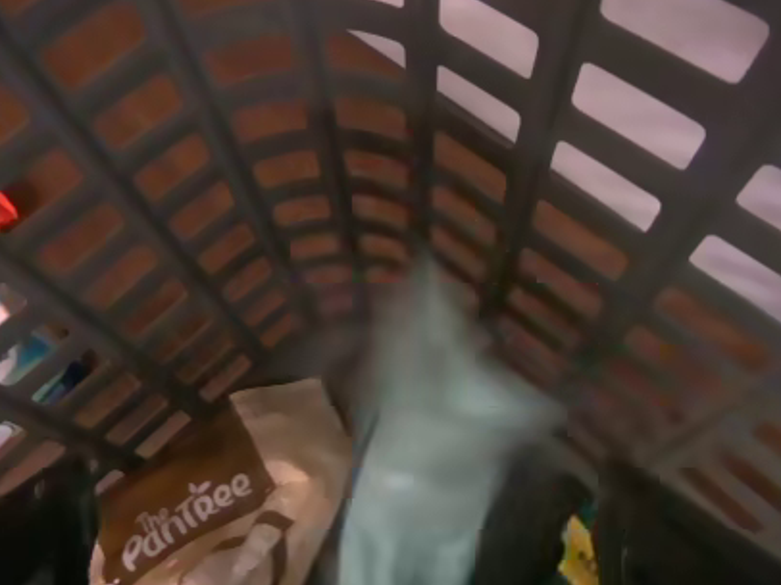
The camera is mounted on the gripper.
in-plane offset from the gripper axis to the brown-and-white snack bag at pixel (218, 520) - left by 4.9 cm, then down by 11.8 cm
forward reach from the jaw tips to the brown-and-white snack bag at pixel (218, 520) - 10.2 cm
